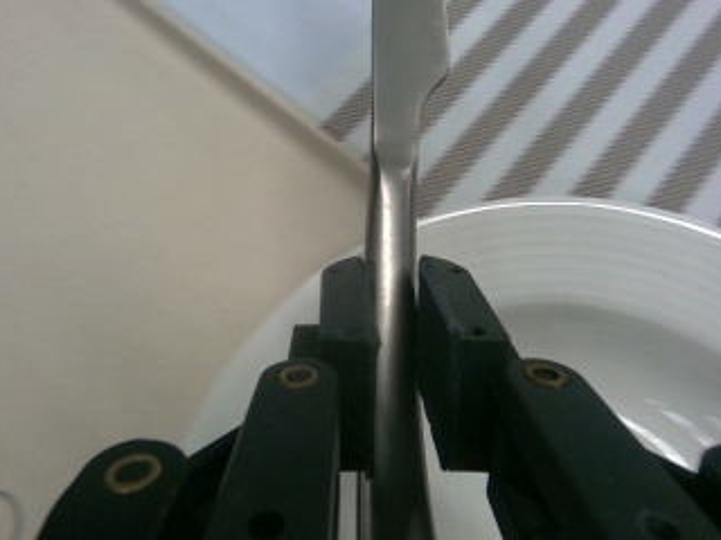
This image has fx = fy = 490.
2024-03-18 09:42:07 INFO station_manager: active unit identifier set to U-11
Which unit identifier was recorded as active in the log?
The active unit identifier recorded in the log is U-11.
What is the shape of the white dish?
The white dish is round.
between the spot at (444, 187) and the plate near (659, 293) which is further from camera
the spot at (444, 187)
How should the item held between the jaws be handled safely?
It should be gripped firmly by its handle, with the blade kept away from people.
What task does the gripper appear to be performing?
The gripper appears to be picking up or placing a piece of cutlery at a table setting.
